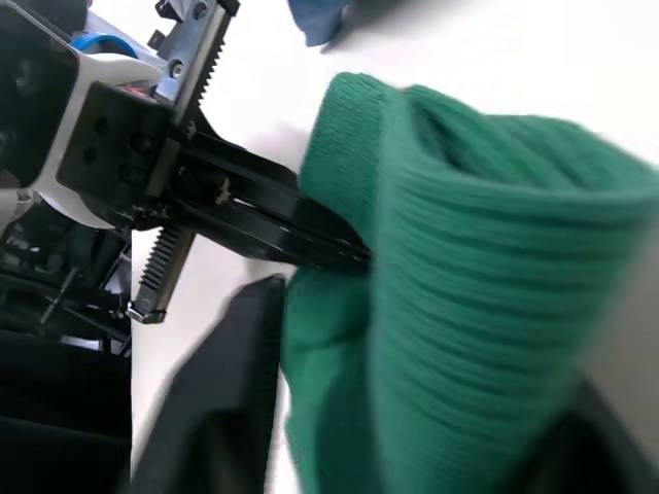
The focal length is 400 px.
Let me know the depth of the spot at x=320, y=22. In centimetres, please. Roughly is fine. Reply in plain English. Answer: The distance between the lens and the spot at x=320, y=22 is 20 centimetres.
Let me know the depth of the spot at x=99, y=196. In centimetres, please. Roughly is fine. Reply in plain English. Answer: The distance between the lens and the spot at x=99, y=196 is 13 centimetres.
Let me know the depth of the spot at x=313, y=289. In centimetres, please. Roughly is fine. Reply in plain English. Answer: The distance between the lens and the spot at x=313, y=289 is 11 centimetres.
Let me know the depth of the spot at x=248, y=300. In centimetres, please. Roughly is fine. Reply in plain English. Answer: The distance between the lens and the spot at x=248, y=300 is 8 centimetres.
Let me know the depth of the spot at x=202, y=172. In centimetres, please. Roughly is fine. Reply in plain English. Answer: The distance between the lens and the spot at x=202, y=172 is 13 centimetres.
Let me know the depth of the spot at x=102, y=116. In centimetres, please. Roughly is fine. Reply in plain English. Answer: The distance between the lens and the spot at x=102, y=116 is 12 centimetres.
